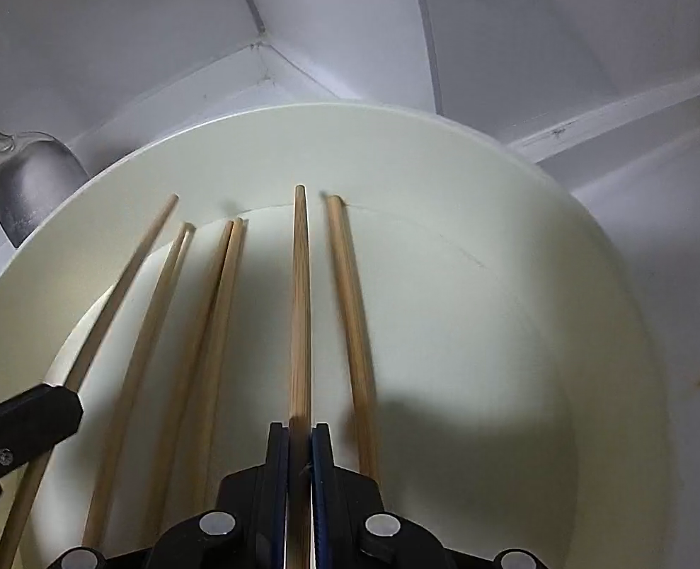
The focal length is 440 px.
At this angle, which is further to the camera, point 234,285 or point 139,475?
point 234,285

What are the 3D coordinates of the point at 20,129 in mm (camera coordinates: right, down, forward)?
(-283, -152, 289)

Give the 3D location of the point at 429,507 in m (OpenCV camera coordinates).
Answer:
(0.029, 0.073, 0.130)

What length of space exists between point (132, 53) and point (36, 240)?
0.220 metres

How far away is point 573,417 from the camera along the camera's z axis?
0.134m

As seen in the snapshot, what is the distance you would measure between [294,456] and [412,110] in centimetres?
13.1

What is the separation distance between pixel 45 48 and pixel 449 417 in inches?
15.48

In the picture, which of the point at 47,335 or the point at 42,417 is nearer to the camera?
the point at 42,417

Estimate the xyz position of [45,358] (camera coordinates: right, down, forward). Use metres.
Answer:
(-0.167, 0.037, 0.196)

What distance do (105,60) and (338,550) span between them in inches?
15.44

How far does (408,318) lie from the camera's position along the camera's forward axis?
0.564ft

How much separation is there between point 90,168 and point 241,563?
0.390 m

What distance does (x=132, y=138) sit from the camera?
34.9cm

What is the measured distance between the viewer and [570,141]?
19.6 cm

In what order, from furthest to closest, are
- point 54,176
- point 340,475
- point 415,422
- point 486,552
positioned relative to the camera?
point 54,176
point 415,422
point 486,552
point 340,475

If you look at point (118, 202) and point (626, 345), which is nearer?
point (626, 345)

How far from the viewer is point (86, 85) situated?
0.302 metres

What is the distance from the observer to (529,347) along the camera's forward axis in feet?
0.506

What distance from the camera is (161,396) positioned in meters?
0.173

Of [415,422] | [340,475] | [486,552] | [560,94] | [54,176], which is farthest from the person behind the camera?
[54,176]

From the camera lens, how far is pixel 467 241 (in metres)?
0.179

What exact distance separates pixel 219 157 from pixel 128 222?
61 millimetres

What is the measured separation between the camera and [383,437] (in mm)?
147
